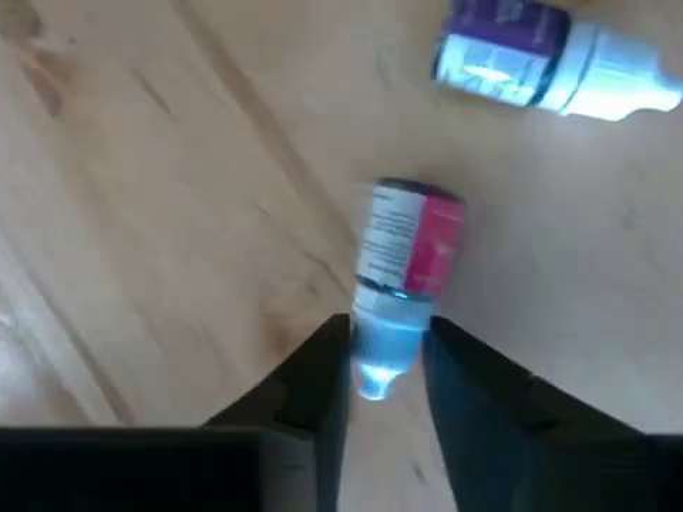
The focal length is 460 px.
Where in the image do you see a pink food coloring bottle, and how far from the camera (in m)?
(410, 238), 0.094 m

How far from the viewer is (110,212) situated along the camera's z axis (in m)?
0.12

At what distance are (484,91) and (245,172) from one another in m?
0.06

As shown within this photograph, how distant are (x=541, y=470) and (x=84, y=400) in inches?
4.91

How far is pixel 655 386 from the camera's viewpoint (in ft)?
0.34

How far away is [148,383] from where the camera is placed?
0.13 m

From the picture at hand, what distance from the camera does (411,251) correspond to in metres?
0.09

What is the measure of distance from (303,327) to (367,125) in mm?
52

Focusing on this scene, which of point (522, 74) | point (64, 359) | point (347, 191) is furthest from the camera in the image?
point (64, 359)

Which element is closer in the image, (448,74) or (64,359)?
(448,74)

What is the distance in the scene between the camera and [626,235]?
0.329 ft

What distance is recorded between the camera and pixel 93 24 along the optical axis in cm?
12.0

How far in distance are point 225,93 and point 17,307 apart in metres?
0.09

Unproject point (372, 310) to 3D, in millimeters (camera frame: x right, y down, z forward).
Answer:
(6, 11, 96)

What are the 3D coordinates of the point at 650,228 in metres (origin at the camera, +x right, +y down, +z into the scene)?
(0.068, -0.006, 0.099)

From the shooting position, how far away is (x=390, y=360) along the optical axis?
3.73 inches

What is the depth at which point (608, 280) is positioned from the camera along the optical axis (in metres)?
0.10

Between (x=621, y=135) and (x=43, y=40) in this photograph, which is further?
(x=43, y=40)
